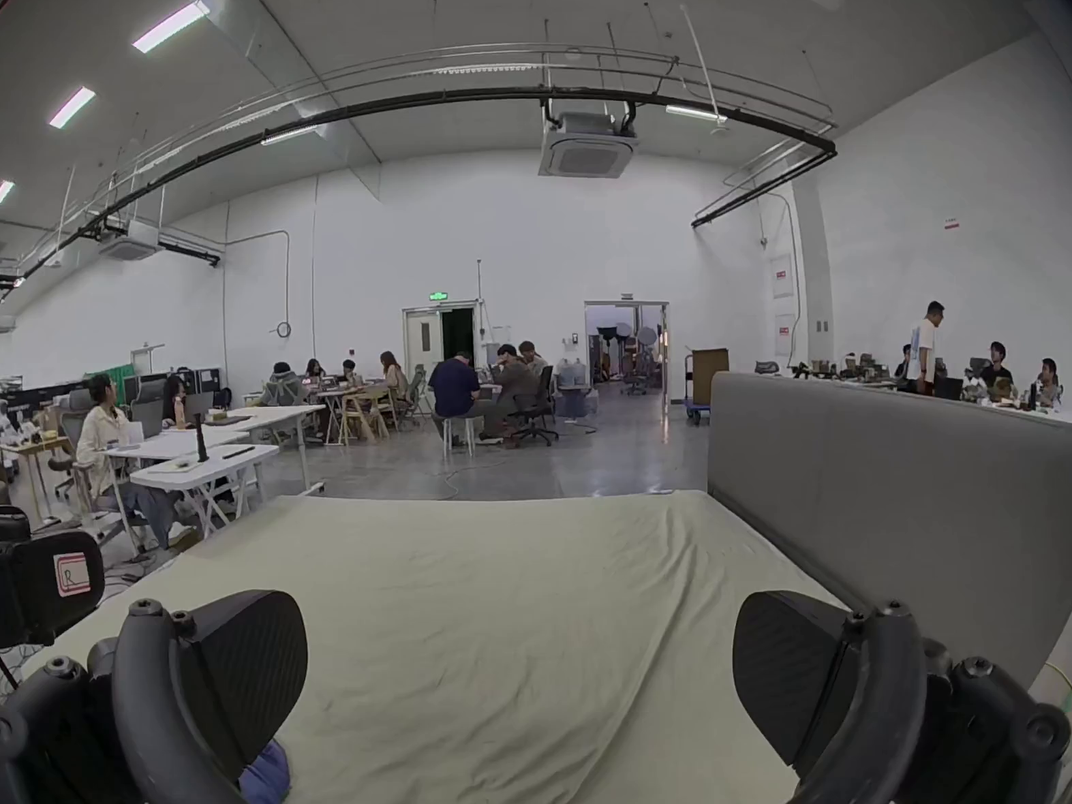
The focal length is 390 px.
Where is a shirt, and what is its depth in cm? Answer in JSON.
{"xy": [452, 383], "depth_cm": 406.1}
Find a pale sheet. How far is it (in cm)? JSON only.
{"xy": [520, 670], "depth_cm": 64.7}
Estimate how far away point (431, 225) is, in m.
6.985
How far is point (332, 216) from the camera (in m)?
6.926
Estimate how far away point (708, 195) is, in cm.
676.8
